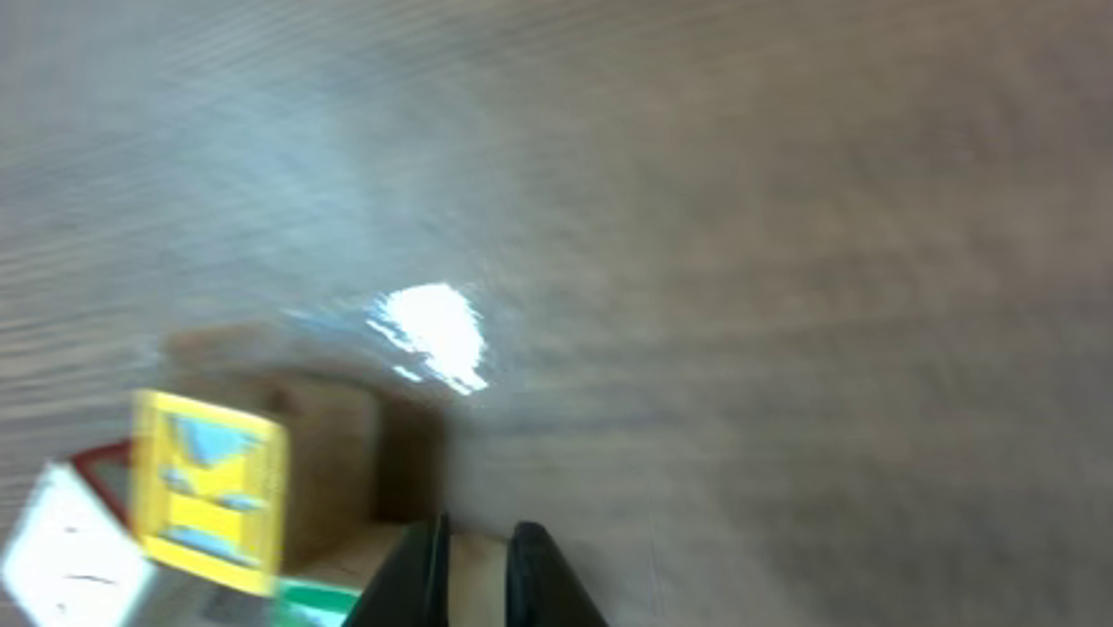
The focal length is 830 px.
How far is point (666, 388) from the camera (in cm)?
13.5
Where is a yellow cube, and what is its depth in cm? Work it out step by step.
Pixel: (210, 485)
Edges: (201, 575), (215, 407)
Size in the image = √((215 − 201)² + (575 − 407)²) = 169 px
Real size ≈ 2.8 cm
Distance = focal length × real size ÷ size in the image = 830 × 2.8 ÷ 169 = 13.8 cm
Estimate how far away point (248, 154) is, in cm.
17.0
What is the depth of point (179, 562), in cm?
14.0
